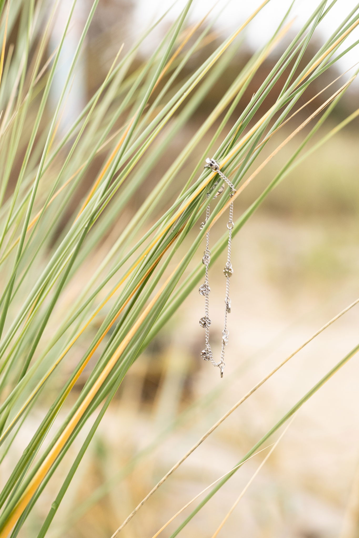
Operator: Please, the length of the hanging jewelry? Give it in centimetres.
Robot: 9.2 cm
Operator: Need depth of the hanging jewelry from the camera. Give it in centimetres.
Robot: 20.9 cm
